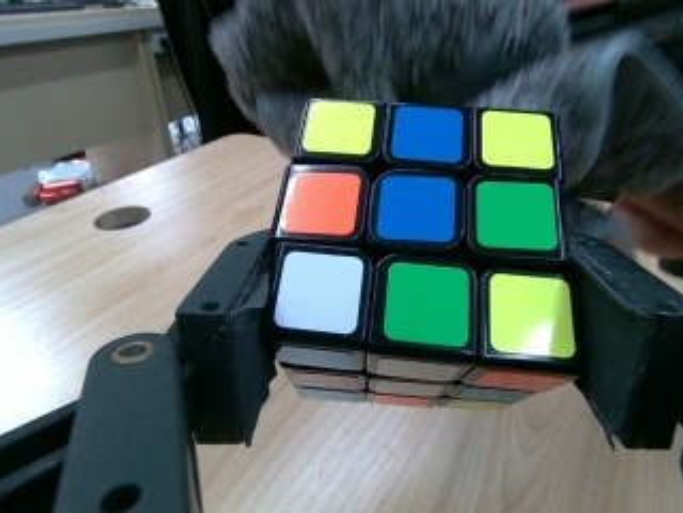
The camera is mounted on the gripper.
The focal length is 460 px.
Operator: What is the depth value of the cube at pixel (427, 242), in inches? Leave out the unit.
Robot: 3.5
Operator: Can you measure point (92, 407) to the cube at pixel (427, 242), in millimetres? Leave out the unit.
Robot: 60
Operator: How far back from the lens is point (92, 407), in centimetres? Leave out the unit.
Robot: 6.1
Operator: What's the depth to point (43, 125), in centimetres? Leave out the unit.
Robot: 149.0
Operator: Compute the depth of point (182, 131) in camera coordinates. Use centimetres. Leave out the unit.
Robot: 192.2
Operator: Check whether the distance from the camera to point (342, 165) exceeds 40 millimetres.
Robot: yes
